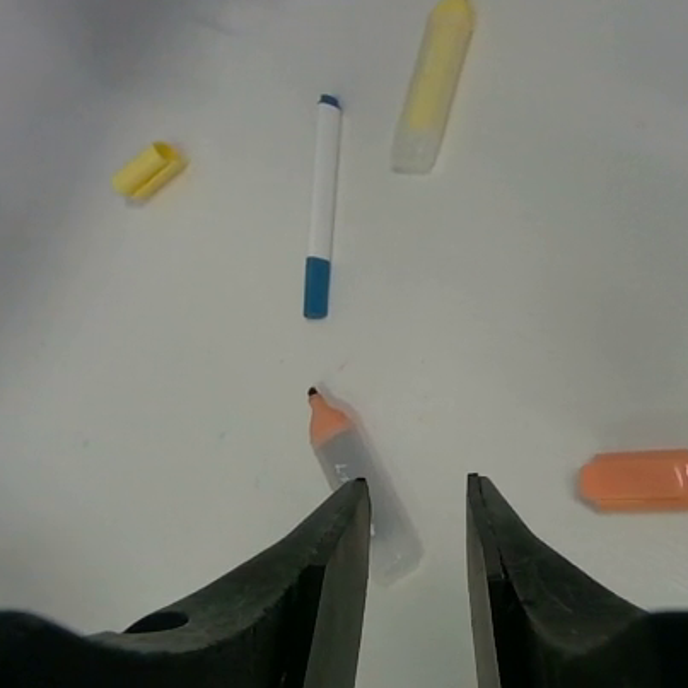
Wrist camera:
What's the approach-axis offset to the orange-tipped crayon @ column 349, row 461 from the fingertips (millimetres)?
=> Approximately 104 millimetres.
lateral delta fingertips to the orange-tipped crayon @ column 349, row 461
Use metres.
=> 0.037 metres left.
